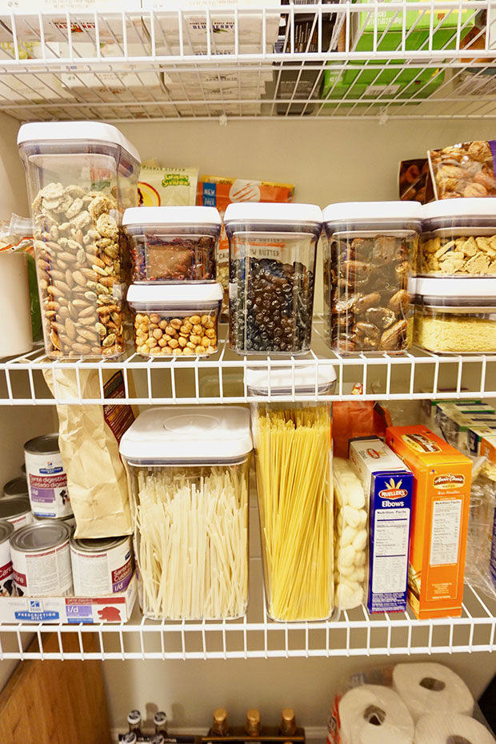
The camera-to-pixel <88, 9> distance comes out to 66.4 centimetres.
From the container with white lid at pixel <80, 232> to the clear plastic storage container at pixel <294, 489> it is 38.1 centimetres.
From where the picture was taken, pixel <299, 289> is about 72.4 centimetres away.
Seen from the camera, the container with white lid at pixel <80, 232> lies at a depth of 68.9 centimetres.
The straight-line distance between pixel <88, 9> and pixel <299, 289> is 37.4 centimetres.
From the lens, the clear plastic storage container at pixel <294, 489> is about 73.5 centimetres away.
